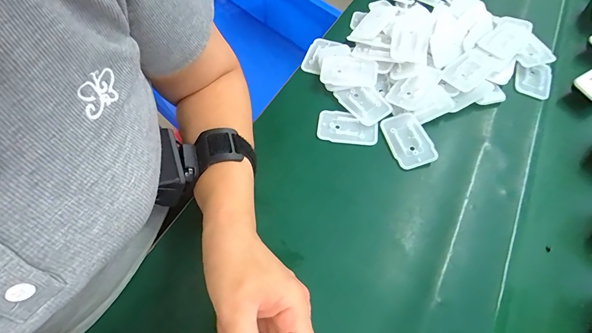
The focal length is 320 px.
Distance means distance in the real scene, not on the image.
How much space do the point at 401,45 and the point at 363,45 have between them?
0.157 ft

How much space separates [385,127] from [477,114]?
4.52 inches

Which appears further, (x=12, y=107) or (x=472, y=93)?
(x=472, y=93)

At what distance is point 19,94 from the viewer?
144 mm

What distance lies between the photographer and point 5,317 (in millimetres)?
160

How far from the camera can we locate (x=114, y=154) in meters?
0.19

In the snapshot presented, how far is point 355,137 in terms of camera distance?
14.40 inches

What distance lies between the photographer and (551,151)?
380mm

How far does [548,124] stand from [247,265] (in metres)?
0.41

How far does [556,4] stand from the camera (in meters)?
0.61

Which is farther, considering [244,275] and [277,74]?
[277,74]

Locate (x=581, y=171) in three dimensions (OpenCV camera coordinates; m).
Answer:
(0.321, 0.006, 0.358)

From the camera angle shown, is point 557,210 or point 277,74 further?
point 277,74

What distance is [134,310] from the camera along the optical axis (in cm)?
27.3

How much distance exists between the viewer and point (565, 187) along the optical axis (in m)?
0.35

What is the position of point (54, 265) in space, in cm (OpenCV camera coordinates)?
(-13.0, 5.3, 17.1)

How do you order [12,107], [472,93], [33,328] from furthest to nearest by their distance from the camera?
[472,93], [33,328], [12,107]

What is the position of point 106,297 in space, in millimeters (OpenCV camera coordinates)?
(-159, 110, 266)

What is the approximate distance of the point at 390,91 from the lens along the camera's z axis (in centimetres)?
38.6

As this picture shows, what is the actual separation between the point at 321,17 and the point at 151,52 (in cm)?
52.9

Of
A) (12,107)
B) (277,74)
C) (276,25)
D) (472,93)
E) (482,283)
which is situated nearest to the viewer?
(12,107)

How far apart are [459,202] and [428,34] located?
0.21 metres

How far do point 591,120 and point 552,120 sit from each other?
4.1 cm
